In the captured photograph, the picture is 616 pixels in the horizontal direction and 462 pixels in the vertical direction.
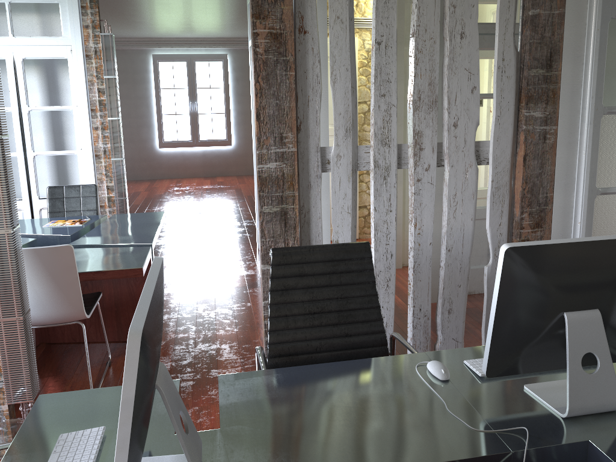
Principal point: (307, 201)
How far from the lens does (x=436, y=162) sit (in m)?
2.54

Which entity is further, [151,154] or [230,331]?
[151,154]

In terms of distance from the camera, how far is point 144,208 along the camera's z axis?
846 cm

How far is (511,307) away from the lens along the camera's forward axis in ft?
4.76

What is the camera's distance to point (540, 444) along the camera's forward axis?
1.35 m

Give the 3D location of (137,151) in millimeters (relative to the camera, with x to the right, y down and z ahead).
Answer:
(-3723, -1077, 11629)

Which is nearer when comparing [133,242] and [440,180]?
[133,242]

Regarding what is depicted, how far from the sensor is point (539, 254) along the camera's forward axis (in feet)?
4.62

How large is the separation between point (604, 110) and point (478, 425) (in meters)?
1.91

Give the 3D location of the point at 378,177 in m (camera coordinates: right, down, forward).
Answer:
(0.33, -0.11, 2.50)

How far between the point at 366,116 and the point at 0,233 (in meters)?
4.40

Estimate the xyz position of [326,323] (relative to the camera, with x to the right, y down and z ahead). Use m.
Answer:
(0.08, 0.49, 2.15)

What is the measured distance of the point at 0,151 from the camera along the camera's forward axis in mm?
2207

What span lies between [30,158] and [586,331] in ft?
16.8

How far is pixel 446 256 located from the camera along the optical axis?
8.66 feet

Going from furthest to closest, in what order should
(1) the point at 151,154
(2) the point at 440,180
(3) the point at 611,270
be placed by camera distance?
(1) the point at 151,154, (2) the point at 440,180, (3) the point at 611,270

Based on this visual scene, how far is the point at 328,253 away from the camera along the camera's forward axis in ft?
7.11

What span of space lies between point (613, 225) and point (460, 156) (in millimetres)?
972

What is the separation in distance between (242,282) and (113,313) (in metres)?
1.41

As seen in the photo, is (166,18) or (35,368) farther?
(166,18)

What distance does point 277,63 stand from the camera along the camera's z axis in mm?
2284

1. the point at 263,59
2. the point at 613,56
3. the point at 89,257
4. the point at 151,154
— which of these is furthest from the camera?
the point at 151,154

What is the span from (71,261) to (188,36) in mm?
9308
